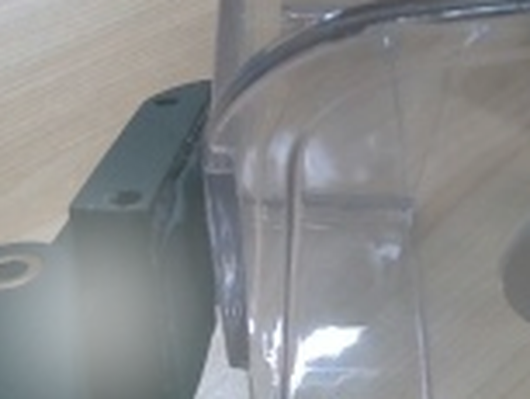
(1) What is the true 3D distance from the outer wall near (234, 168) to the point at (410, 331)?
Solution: 11.9 cm.
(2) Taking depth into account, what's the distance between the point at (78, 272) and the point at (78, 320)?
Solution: 0.9 cm.
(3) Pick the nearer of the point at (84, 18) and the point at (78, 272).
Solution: The point at (78, 272).
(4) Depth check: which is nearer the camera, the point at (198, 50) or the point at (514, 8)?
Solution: The point at (514, 8).
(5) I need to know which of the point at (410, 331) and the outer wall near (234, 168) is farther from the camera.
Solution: The point at (410, 331).
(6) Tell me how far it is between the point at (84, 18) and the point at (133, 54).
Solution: 2.4 cm.
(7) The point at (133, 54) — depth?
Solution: 25.1 cm.
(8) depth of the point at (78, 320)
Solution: 7.2 cm.
